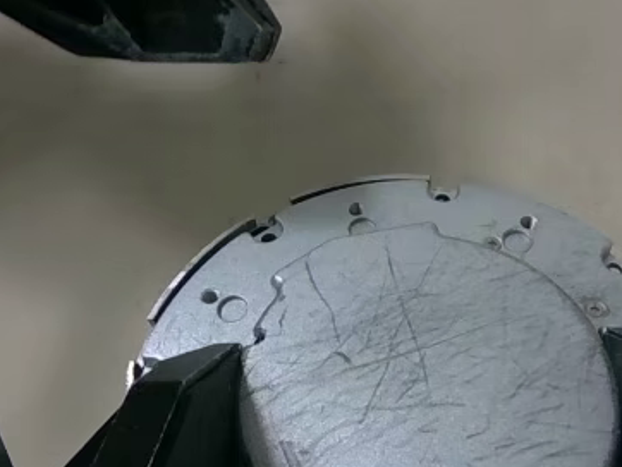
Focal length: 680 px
Please compare the surface at column 497, row 321 and the surface at column 370, row 50 and say which is nearer to the camera. Return JSON.
=> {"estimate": "surface at column 497, row 321"}
I need to know if the round grey metal motor housing at pixel column 420, row 407 is closer than 0.2 metres to the camera. Return JSON.
=> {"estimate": true}
So how far away from us is the surface at column 371, row 69 in this picture? Answer in metres. Return JSON.
=> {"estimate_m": 0.18}
